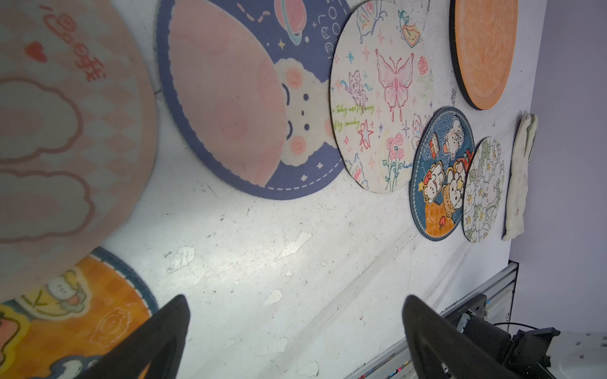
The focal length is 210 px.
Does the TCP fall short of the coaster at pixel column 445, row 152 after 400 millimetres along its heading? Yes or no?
no

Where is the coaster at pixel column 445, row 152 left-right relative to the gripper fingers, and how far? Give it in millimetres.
right 210 millimetres

